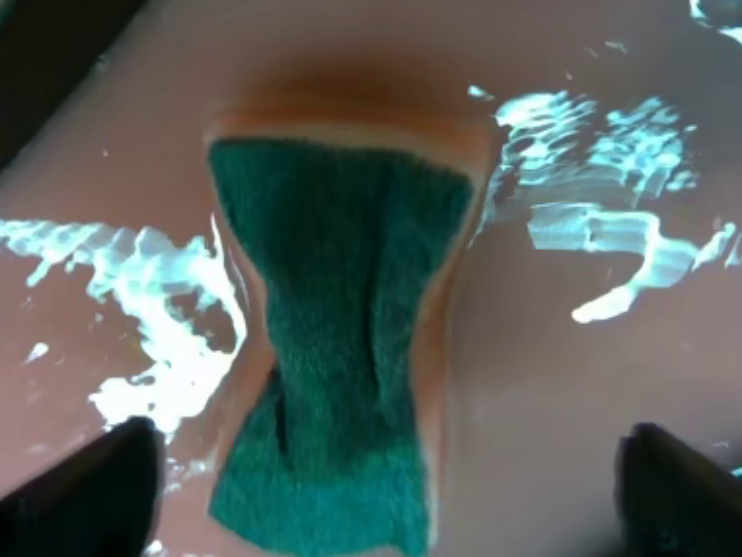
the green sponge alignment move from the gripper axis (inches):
left 0.3, up 1.1
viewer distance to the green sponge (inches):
4.2
